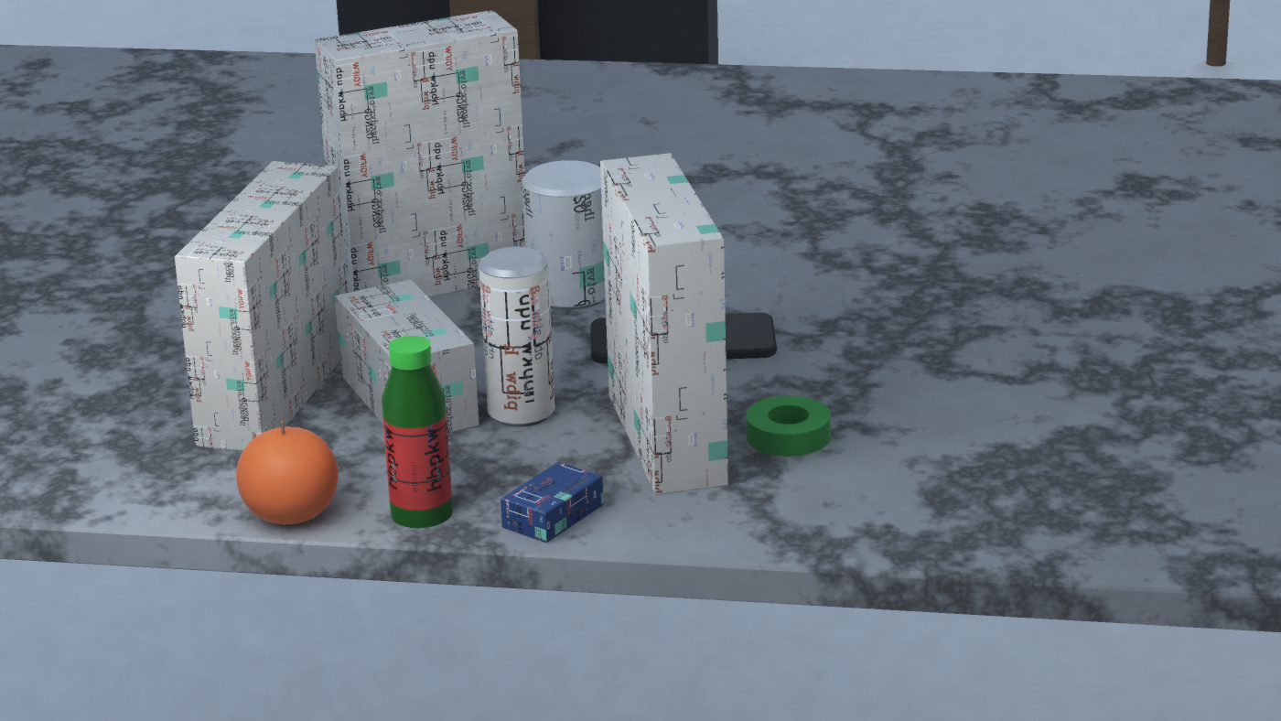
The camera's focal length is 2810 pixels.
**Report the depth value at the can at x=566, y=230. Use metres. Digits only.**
2.36

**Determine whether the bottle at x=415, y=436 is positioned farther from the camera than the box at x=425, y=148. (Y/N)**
N.

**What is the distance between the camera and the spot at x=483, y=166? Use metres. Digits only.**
2.39

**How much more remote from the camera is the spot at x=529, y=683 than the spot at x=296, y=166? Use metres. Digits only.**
1.20

